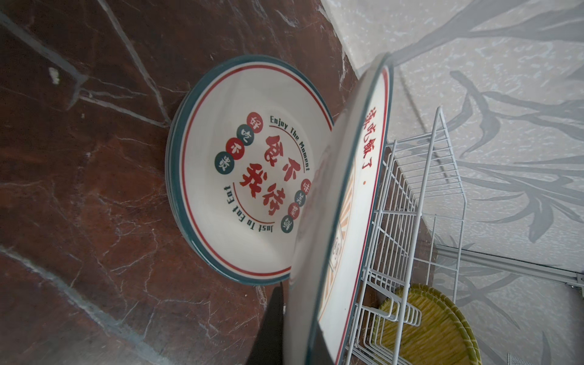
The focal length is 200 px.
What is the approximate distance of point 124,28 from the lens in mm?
145

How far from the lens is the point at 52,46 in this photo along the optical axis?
12.3 centimetres

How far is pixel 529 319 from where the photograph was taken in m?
0.646

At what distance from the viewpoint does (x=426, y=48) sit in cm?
32.3

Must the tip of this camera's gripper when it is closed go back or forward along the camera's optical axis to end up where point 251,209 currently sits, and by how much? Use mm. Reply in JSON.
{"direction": "forward", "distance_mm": 97}

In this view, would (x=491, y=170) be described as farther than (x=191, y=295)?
Yes

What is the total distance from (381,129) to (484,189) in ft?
1.790

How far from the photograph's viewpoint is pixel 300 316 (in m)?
0.064

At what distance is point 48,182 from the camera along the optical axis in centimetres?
12.3

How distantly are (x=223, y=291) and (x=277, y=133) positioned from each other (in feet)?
0.511

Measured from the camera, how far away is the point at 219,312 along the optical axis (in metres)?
0.196

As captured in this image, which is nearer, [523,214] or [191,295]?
[191,295]

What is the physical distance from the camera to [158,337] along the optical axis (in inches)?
6.40

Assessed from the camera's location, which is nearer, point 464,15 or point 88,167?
point 88,167

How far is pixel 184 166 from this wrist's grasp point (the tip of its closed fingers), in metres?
0.104

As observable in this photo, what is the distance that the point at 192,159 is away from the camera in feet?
0.475

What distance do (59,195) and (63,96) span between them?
2.24 inches

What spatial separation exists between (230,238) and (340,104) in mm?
260

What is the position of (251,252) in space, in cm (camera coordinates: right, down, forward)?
(-3.6, 6.0, 18.6)

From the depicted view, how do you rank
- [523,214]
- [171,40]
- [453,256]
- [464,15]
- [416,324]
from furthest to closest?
[453,256] > [523,214] > [416,324] > [464,15] > [171,40]

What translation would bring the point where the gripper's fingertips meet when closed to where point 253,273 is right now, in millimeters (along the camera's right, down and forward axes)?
(-33, 25, 84)

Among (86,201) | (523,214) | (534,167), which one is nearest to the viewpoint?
(86,201)

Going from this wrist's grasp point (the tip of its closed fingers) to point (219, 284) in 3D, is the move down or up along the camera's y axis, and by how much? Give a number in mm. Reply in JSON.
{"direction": "down", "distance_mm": 41}

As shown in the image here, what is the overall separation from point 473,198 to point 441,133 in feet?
0.854

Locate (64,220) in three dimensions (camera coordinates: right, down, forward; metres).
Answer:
(-0.141, 0.023, 0.127)

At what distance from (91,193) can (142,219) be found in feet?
0.110

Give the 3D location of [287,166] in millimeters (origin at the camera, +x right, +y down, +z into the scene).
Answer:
(-4, -15, 221)
